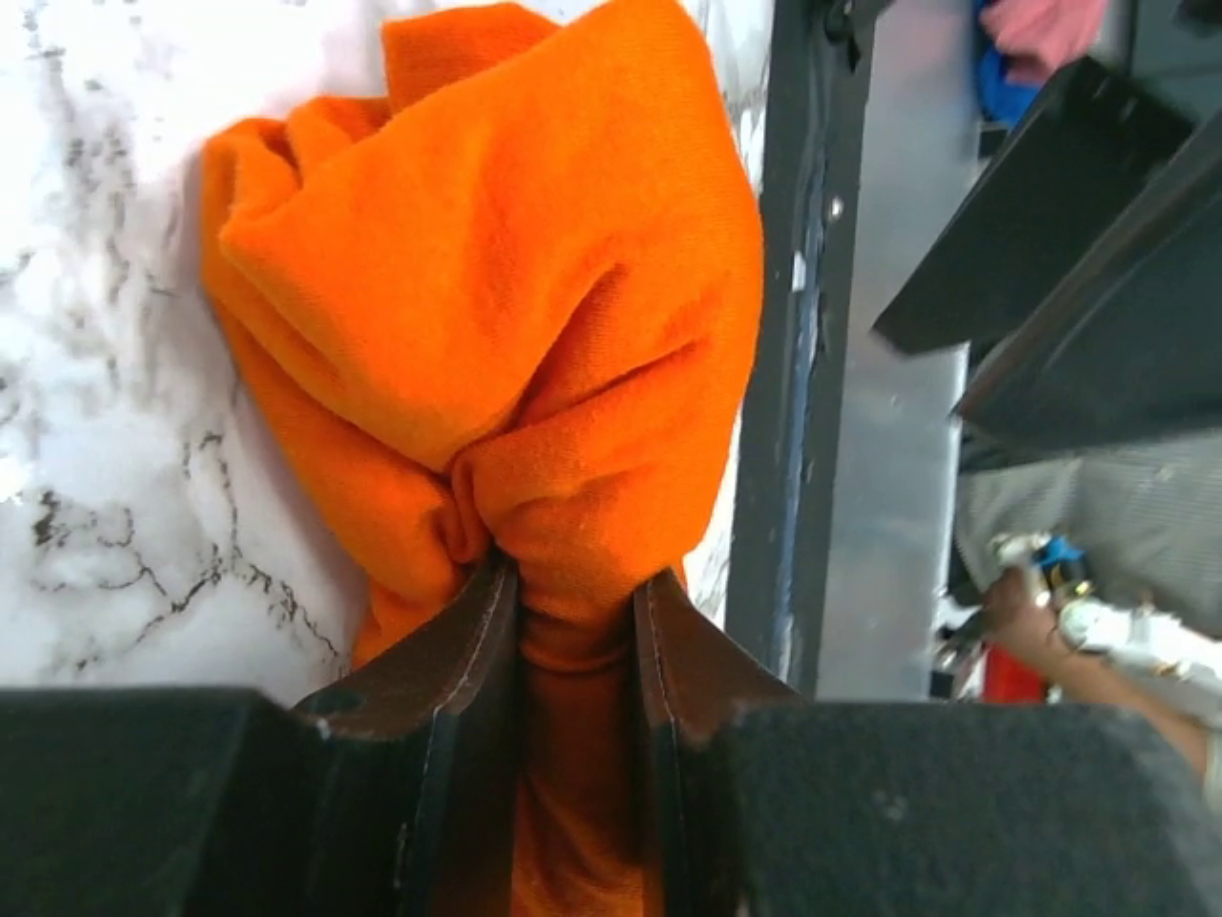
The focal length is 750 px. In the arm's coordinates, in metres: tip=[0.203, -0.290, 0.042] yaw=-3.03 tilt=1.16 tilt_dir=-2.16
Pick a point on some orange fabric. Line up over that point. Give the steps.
Orange fabric: pixel (482, 277)
Spot straight below the gripper: (472, 545)
Offset right in the picture ≈ -0.041 m
Offset up in the picture ≈ 0.049 m
Picture right, in the arm's axes = (cos(yaw), sin(yaw)) = (cos(-3.03), sin(-3.03)) = (-0.994, -0.111)
Picture up, in the arm's axes = (-sin(yaw), cos(yaw)) = (0.111, -0.994)
Move = offset right * picture right + offset up * picture up = -0.041 * (-0.994, -0.111) + 0.049 * (0.111, -0.994) = (0.046, -0.044) m
Target = tip + move = (0.203, -0.290) + (0.046, -0.044) = (0.249, -0.334) m
Distance to move = sqrt(0.046^2 + (-0.044)^2) = 0.064 m
Already lined up (within 0.02 m)? 0.064 >= 0.02, so no
